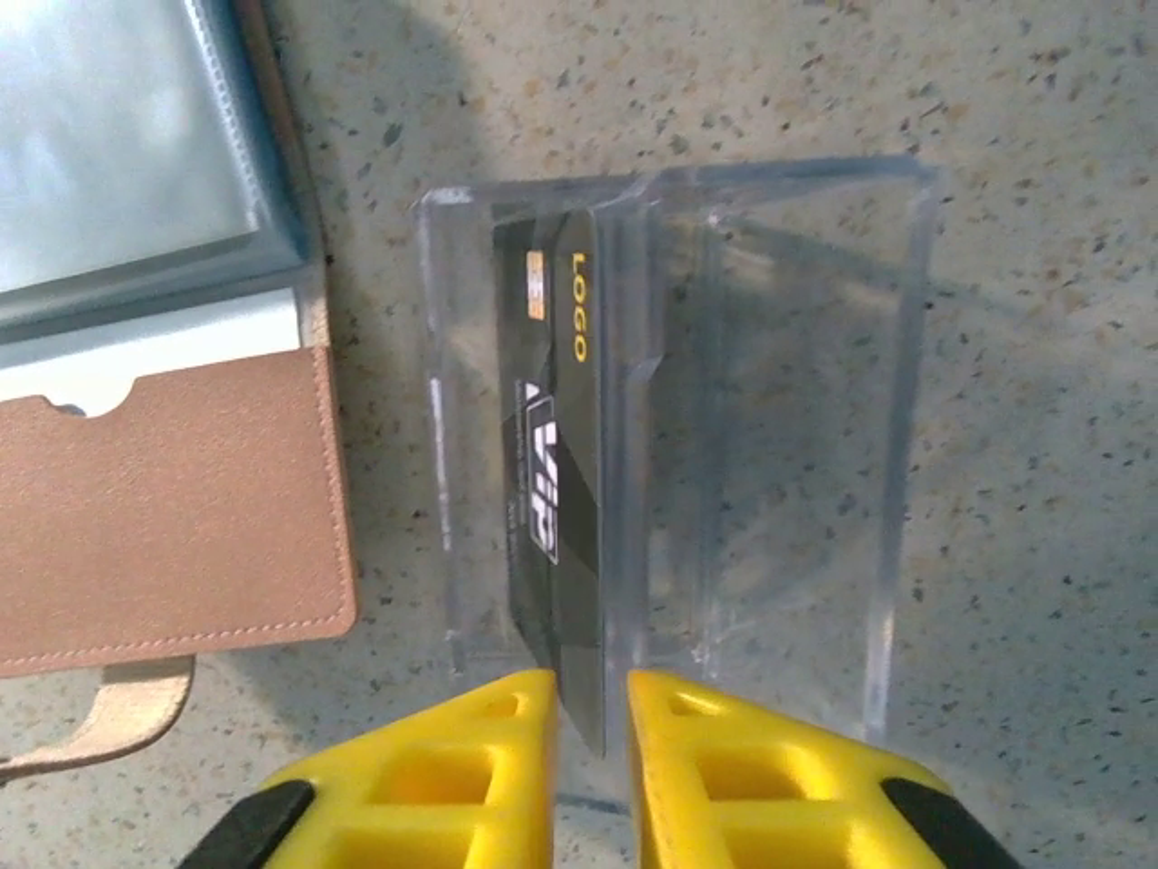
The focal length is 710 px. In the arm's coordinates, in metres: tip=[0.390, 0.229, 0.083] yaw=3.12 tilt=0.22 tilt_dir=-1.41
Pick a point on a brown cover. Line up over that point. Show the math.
Brown cover: pixel (174, 524)
Going straight down, the gripper lands at: (594, 668)
Gap right in the picture ≈ -0.088 m
Gap up in the picture ≈ 0.007 m
Picture right, in the arm's axes = (cos(yaw), sin(yaw)) = (cos(3.12), sin(3.12)) = (-1.000, 0.022)
Picture up, in the arm's axes = (-sin(yaw), cos(yaw)) = (-0.022, -1.000)
Move = gap right · picture right + gap up · picture up = -0.088 · (-1.000, 0.022) + 0.007 · (-0.022, -1.000) = (0.088, -0.009) m
Goal = tip + move = (0.390, 0.229) + (0.088, -0.009) = (0.478, 0.220) m
Distance to move = √(0.088² + (-0.009)²) = 0.088 m
Already lined up (within 0.02 m)? 0.088 ≥ 0.02, so no
